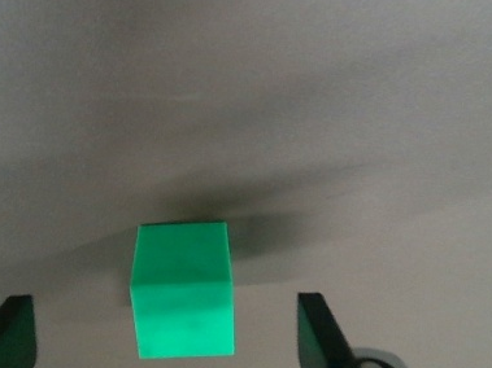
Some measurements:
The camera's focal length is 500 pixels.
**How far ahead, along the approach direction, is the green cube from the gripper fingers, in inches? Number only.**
0.3

